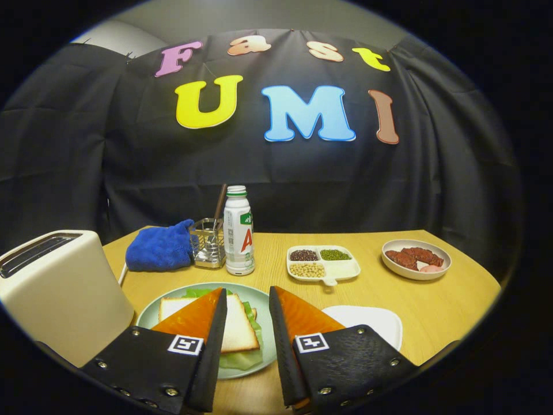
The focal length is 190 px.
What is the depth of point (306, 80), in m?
0.571
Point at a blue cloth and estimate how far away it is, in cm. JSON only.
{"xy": [162, 246], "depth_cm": 39.8}
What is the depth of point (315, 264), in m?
0.385
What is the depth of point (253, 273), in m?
0.391
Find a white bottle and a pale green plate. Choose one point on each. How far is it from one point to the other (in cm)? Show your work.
White bottle: at (239, 230), depth ≈ 35.6 cm
Pale green plate: at (150, 315), depth ≈ 20.6 cm
Offset in the image plane ≈ 17.9 cm
Depth offset = 35.6 - 20.6 = 15.0 cm
Distance = √(offset in the image plane² + depth offset²) = √(17.9² + 15.0²) = 23.4 cm
